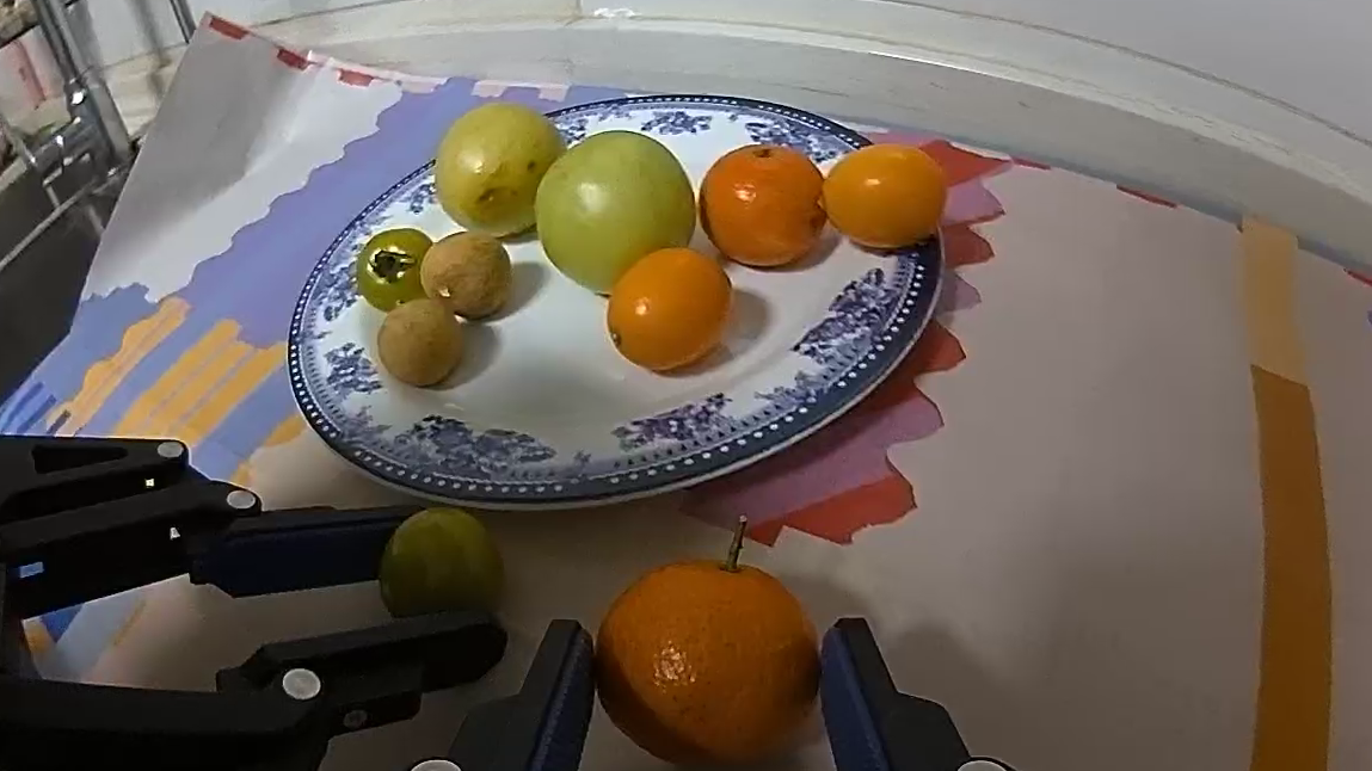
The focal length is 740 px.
Is the stemmed orange seen at <708, 661> wider than 20 mm across? Return a boolean.

True

The camera is staying still. Which way should the small green citrus move so it's centred from side to side in the photo?

Right

i need to know: does the blue-patterned plate seen at <877, 325> go farther from the camera or closer to the camera when it's moved to the stemmed orange seen at <708, 661>?

Closer

Looking at the picture, is the stemmed orange seen at <708, 661> down or up from the blue-patterned plate seen at <877, 325>? Just say which.

Down

Horizontally, relative to the stemmed orange seen at <708, 661>, is the small green citrus left or right in the picture?

Left

Which way must the small green citrus move to reach the blue-patterned plate seen at <877, 325>, left or right?

Right

